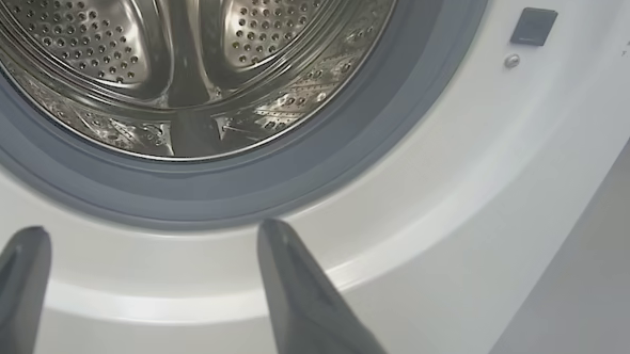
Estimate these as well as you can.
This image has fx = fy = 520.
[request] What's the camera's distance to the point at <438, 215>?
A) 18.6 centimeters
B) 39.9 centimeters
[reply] B
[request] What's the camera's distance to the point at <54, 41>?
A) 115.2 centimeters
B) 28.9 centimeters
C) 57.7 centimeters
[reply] C
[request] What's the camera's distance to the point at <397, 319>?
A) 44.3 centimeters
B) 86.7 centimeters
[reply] A
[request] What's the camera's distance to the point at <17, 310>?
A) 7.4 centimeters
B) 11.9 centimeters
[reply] A
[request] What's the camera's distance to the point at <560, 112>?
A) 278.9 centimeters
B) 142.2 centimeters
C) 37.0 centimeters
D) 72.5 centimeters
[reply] C
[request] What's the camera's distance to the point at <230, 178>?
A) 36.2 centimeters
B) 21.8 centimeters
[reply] A
